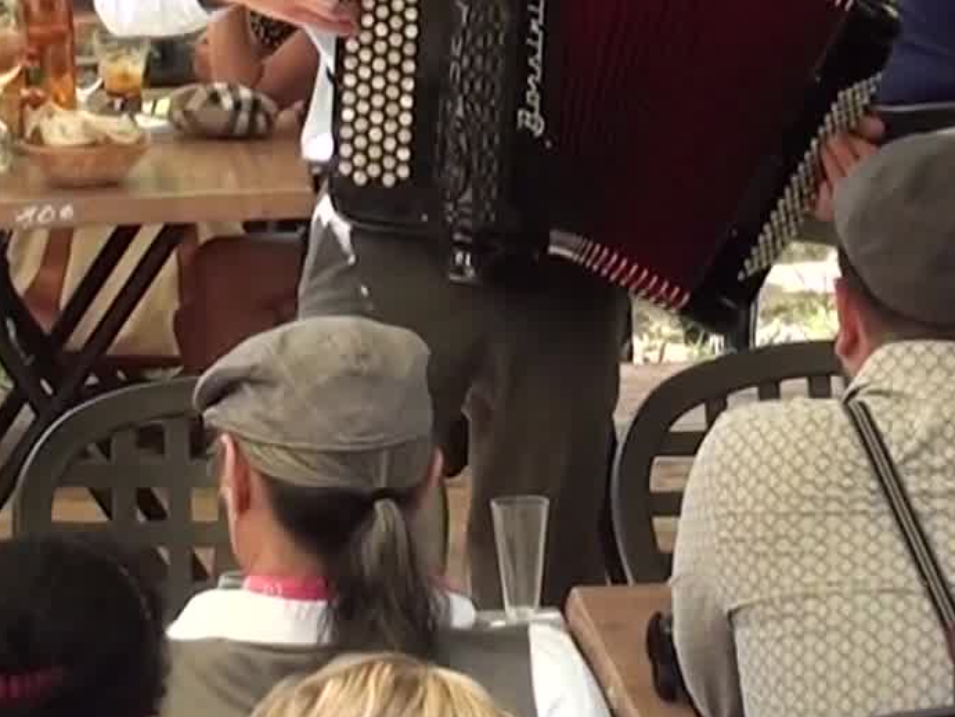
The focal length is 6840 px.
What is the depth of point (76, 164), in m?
10.289
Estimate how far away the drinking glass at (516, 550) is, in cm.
651.6
